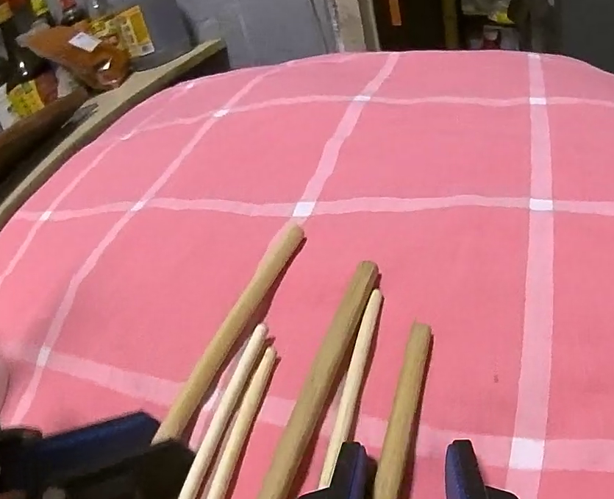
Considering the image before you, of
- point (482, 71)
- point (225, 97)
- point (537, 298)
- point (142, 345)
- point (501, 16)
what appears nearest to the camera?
point (537, 298)

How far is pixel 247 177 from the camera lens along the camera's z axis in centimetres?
24.6

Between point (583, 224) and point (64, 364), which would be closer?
point (583, 224)

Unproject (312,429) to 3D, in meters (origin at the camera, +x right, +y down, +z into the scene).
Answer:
(0.001, 0.052, 0.125)

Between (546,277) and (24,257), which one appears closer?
(546,277)

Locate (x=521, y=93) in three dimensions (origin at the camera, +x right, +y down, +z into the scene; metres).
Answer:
(0.124, -0.101, 0.245)

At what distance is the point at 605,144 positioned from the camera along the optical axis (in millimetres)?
189

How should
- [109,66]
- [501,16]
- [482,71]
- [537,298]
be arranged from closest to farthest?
[537,298] < [482,71] < [109,66] < [501,16]

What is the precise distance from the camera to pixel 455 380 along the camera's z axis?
12.6 centimetres

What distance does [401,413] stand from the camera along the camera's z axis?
0.118 meters

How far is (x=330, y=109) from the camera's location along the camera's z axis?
0.281 metres

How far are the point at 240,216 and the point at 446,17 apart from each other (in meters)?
1.526

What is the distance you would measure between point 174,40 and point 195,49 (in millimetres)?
45

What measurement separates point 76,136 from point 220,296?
46.6 cm

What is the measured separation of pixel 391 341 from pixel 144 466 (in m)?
0.088

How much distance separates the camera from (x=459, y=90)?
0.264m

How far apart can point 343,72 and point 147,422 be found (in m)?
0.278

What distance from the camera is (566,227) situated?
0.155m

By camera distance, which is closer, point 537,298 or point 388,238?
point 537,298

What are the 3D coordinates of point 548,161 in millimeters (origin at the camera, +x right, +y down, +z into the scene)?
(109, -45, 187)

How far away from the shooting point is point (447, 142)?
0.722ft

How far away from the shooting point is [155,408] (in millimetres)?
151

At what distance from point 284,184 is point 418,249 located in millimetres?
89
